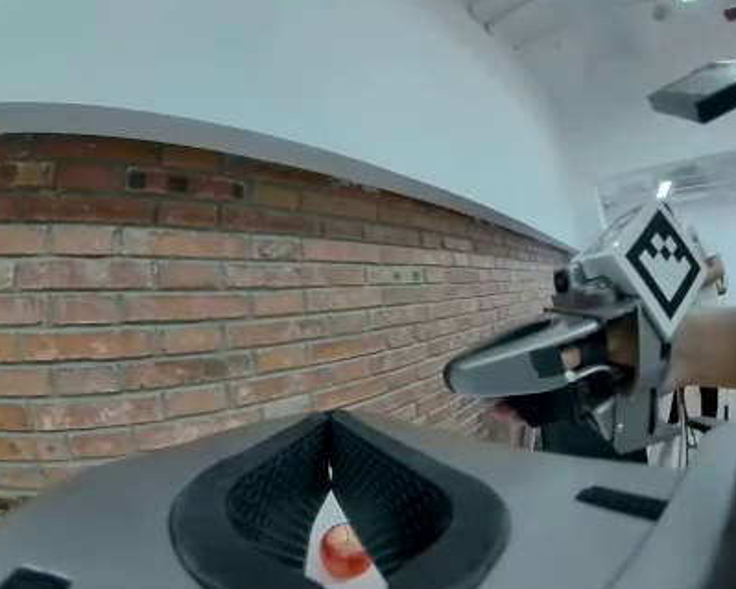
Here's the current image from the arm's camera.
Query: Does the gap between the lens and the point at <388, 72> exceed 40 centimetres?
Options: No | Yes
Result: Yes
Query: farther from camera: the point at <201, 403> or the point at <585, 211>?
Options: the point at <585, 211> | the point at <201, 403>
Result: the point at <585, 211>
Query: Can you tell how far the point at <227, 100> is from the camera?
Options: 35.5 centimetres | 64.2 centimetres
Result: 35.5 centimetres
